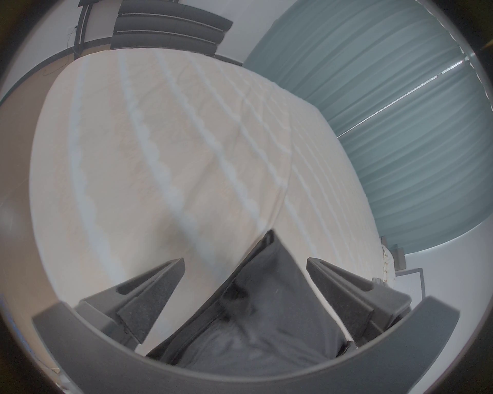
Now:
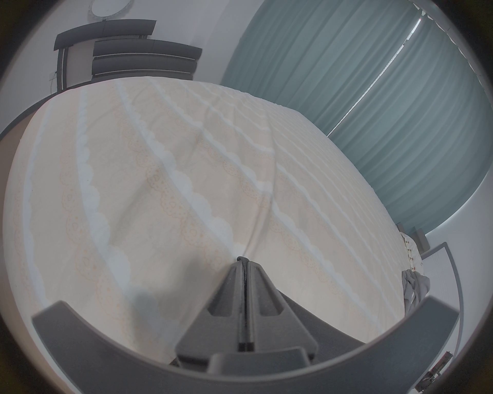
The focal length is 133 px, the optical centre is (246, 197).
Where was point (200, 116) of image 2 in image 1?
[238, 109]
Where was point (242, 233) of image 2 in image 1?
[264, 212]
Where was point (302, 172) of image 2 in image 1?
[309, 173]
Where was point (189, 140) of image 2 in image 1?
[231, 133]
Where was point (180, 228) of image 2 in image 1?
[229, 203]
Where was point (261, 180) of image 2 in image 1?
[280, 176]
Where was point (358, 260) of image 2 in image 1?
[336, 252]
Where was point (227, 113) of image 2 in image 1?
[258, 107]
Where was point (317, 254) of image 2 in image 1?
[307, 238]
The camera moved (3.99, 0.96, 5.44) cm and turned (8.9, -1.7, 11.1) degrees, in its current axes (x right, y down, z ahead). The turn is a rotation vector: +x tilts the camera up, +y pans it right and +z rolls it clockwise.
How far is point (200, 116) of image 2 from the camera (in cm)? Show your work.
Match in image 1: (238, 109)
Lens distortion: too large to triangulate
Estimated depth ≈ 20.2 cm
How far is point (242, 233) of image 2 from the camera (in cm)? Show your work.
Match in image 1: (264, 212)
Lens distortion: small
With the camera's turn undone = (264, 212) rotated by (-8.9, 1.7, -11.1) degrees = (273, 229)
Disparity in x = 273 - 242 = 31 px
Pixels from centre = 273 - 246 = 27 px
Depth = (focal length × move right - pixels from centre × move ahead) / disparity = (133 × 3.99 - 27 × 5.44) / 31 = (530.67 - 146.88) / 31 = 383.79 / 31 = 12.4 cm
